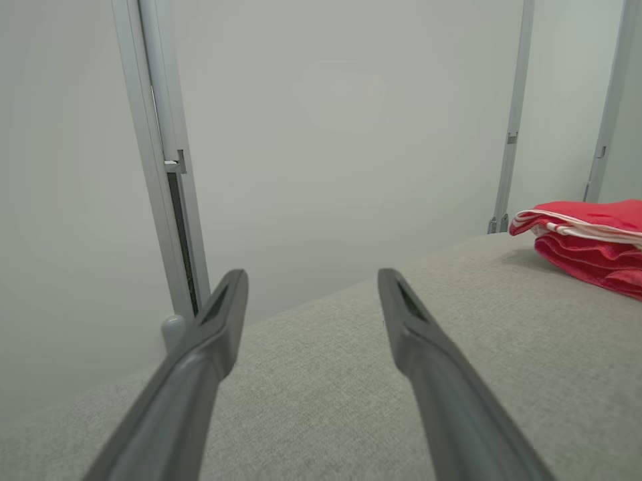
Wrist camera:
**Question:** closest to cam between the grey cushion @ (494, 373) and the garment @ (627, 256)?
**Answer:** That would be the grey cushion.

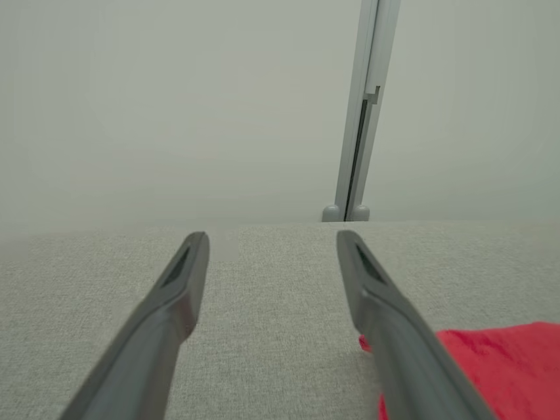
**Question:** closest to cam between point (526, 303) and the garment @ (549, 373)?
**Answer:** That would be the garment @ (549, 373).

